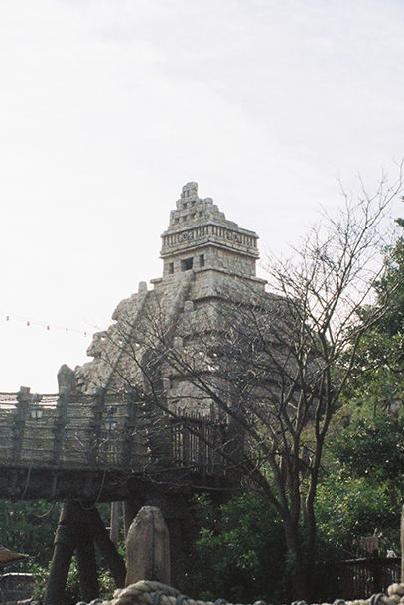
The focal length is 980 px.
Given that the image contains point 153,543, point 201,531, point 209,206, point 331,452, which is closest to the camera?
point 153,543

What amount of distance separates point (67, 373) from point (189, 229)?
7832 mm

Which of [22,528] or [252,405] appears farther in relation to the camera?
[22,528]

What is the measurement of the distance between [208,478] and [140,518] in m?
13.5

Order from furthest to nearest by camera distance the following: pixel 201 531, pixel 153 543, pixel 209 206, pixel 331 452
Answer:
pixel 209 206
pixel 201 531
pixel 331 452
pixel 153 543

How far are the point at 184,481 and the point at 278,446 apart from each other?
2.41m

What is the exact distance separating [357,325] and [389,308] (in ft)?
2.88

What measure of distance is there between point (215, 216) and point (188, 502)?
11.4 m

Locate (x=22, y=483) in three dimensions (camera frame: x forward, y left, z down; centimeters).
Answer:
(1621, 297, 299)

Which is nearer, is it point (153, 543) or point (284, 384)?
point (153, 543)

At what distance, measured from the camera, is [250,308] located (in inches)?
677

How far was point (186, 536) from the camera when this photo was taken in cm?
1747

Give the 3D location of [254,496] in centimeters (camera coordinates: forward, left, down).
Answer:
(1647, -89, 329)

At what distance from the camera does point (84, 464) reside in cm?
1658

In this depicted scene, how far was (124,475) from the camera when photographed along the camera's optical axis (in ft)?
55.3

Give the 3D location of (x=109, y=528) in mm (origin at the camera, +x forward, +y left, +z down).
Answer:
(23839, 2256, 5518)

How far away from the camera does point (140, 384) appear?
1806 cm

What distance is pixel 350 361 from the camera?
14.9m

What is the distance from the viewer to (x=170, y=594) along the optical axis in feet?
13.4

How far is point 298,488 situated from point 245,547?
1.24m

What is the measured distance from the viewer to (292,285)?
50.6ft

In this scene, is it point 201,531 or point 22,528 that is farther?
point 22,528

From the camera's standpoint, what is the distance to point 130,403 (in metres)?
17.2
